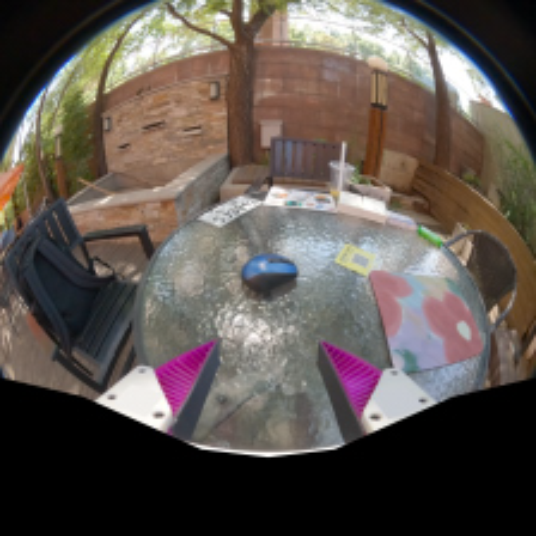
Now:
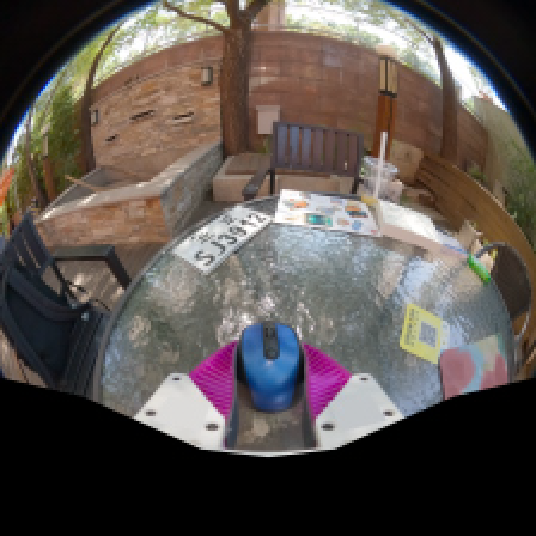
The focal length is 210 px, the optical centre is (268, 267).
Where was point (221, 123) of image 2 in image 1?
[227, 136]
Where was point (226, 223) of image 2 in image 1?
[232, 204]
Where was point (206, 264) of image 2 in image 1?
[220, 223]
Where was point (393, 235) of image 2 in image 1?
[345, 211]
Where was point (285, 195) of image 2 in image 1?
[273, 190]
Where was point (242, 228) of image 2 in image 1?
[243, 207]
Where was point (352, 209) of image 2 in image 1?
[320, 198]
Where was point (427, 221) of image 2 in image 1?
[378, 203]
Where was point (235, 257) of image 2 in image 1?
[237, 220]
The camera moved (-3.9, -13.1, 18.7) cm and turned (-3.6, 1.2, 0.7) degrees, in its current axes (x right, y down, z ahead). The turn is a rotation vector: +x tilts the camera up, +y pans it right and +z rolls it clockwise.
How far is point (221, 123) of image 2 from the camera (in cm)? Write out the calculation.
Same point in image 1: (227, 136)
Lens distortion: too large to triangulate
Depth ~ 235.7 cm
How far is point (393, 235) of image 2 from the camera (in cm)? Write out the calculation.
Same point in image 1: (345, 211)
Lens distortion: too large to triangulate
Depth ~ 35.5 cm
